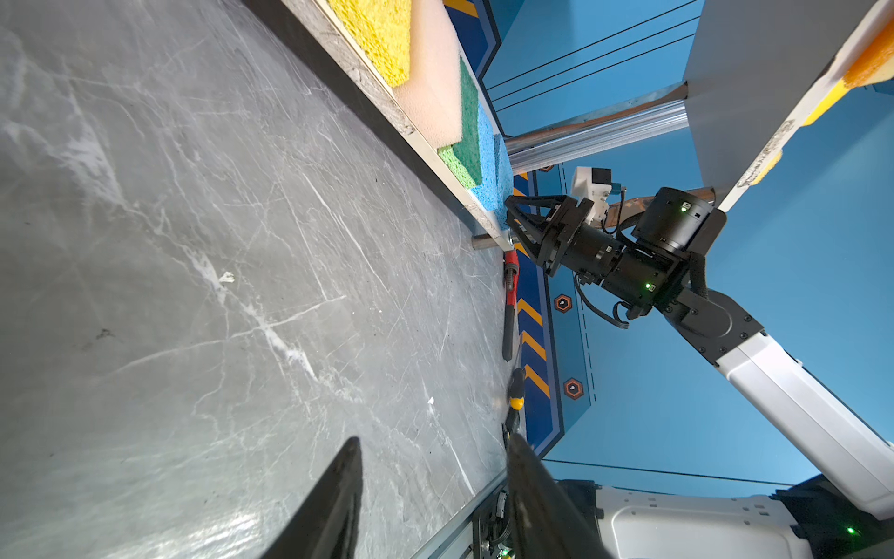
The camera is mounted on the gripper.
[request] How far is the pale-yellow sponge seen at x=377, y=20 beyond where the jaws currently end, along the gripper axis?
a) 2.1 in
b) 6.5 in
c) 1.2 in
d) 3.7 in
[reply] b) 6.5 in
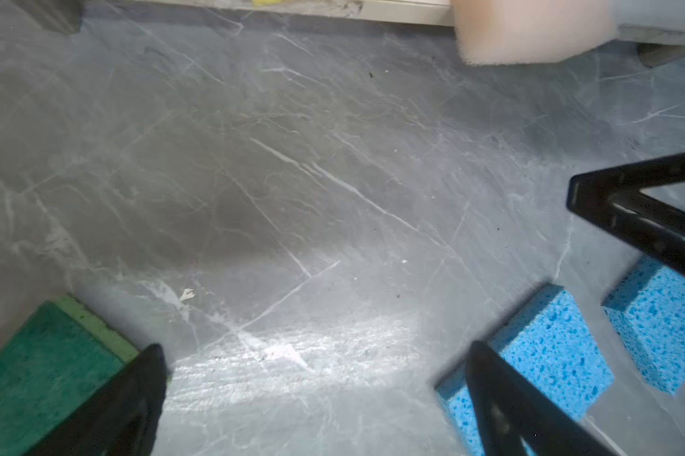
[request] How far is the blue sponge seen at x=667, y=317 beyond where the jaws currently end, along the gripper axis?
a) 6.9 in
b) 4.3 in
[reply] b) 4.3 in
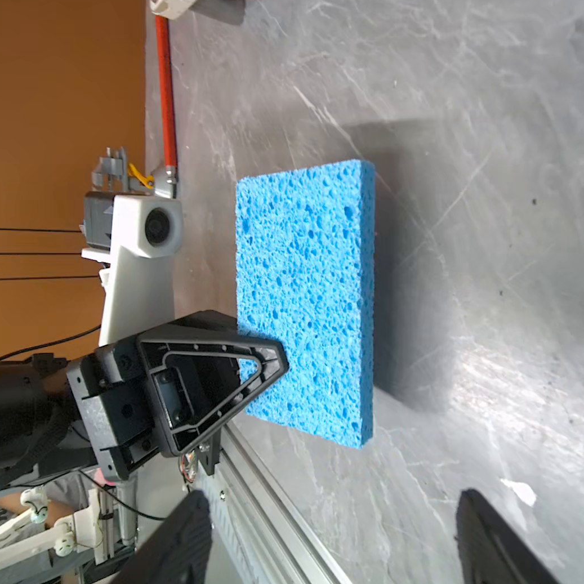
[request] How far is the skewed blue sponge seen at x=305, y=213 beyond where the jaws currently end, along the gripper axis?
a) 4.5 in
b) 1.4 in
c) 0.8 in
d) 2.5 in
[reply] a) 4.5 in
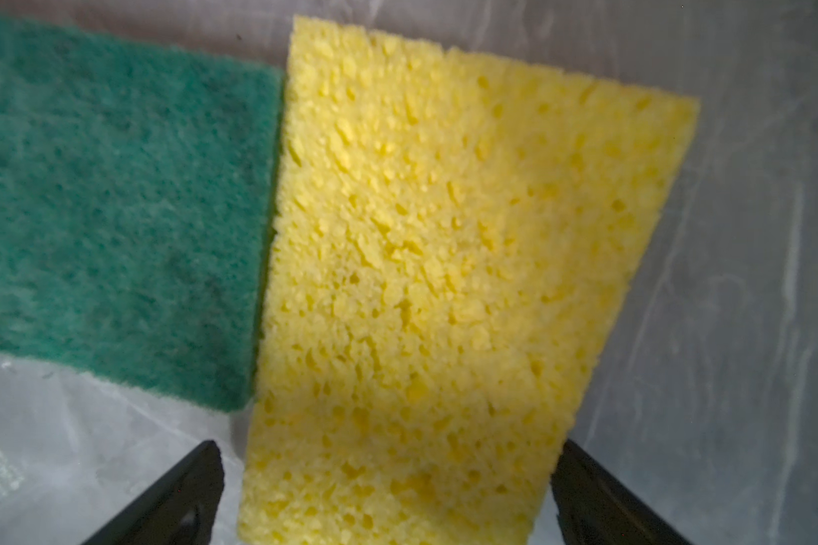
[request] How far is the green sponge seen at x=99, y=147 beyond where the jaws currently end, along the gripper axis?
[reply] 0.3 in
